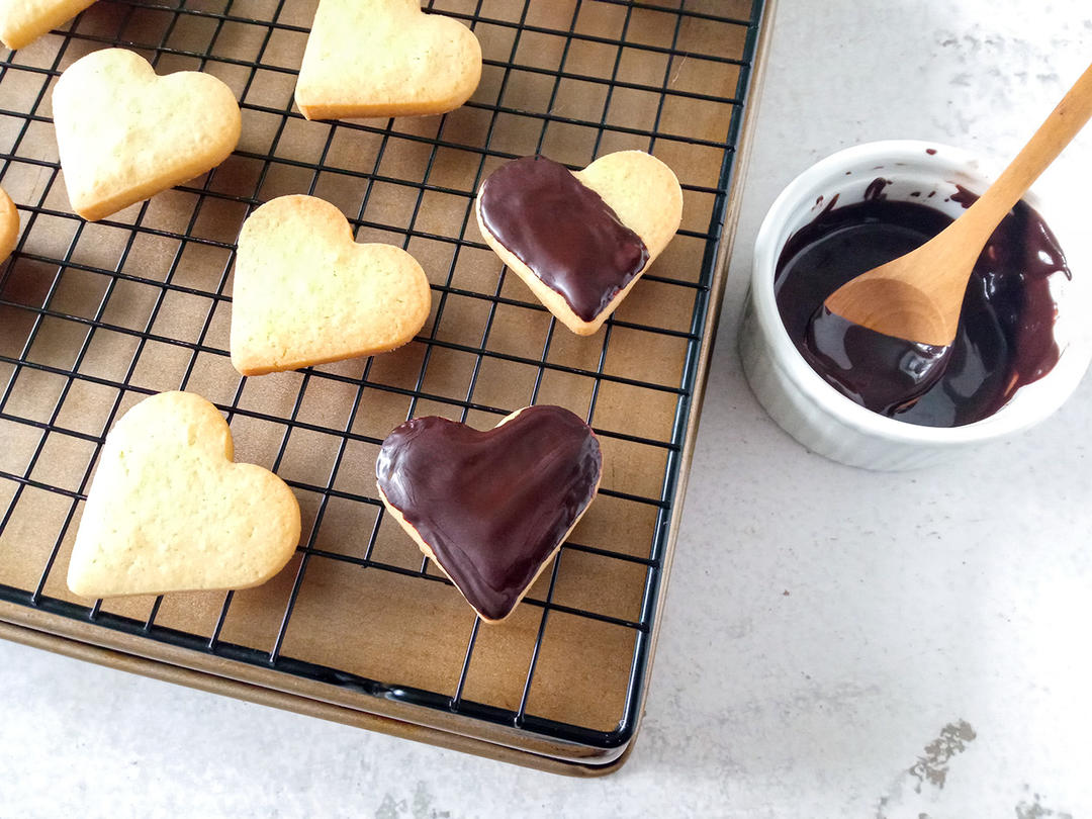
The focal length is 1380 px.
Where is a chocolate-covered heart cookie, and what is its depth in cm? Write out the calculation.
Position in the image: (491, 495)
Endpoints: (391, 514), (599, 476)
Apparent size = √((599 − 391)² + (514 − 476)²) = 211 px
Real size ≈ 5.2 cm
Distance from the camera = focal length × real size ÷ apparent size = 1380 × 5.2 ÷ 211 = 34.0 cm
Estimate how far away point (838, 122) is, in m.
0.436
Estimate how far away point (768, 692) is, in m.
0.382
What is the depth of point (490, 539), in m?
0.334
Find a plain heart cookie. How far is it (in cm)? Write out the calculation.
Position in the image: (179, 508)
Endpoints: (83, 515), (295, 499)
Apparent size = √((295 − 83)² + (515 − 499)²) = 213 px
Real size ≈ 5.3 cm
Distance from the camera = focal length × real size ÷ apparent size = 1380 × 5.3 ÷ 213 = 34.3 cm
